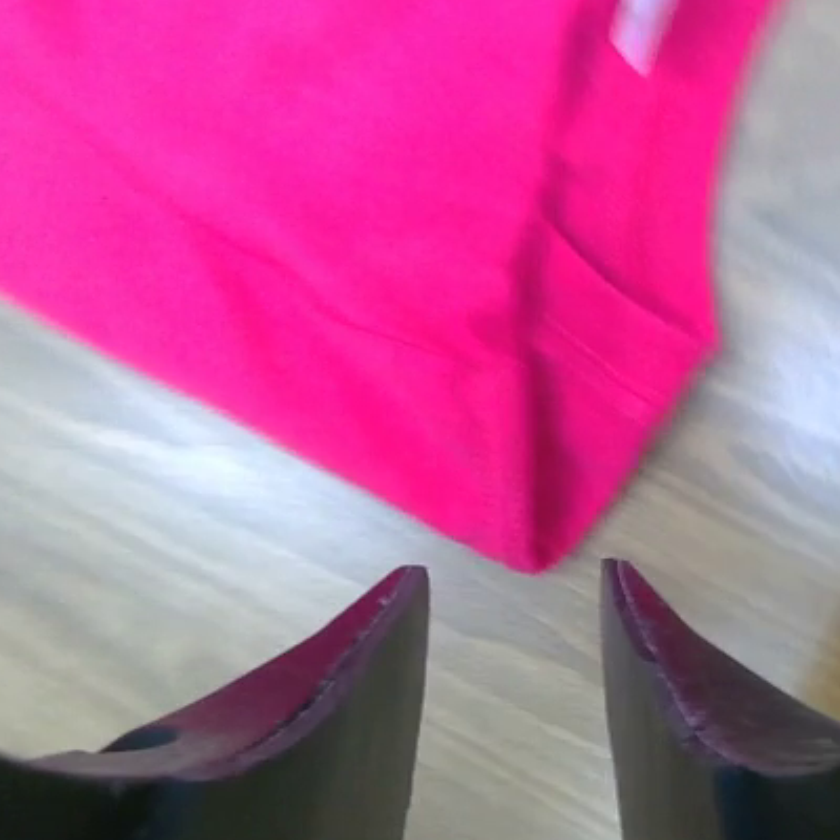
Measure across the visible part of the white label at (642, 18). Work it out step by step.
True size: about 1.4 cm
Opposite edges: (614, 17), (669, 20)
Size in the image = sqrt((669 - 614)^2 + (20 - 17)^2) = 55 px
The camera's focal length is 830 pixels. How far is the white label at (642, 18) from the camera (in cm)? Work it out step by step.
Depth = focal length * true size / size in the image = 830 * 1.4 / 55 = 21.1 cm
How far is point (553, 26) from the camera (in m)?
0.21
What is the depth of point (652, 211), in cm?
21.4
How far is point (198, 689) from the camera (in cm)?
26.5
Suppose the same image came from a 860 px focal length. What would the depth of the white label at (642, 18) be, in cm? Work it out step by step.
Depth = focal length * true size / size in the image = 860 * 1.4 / 55 = 21.9 cm
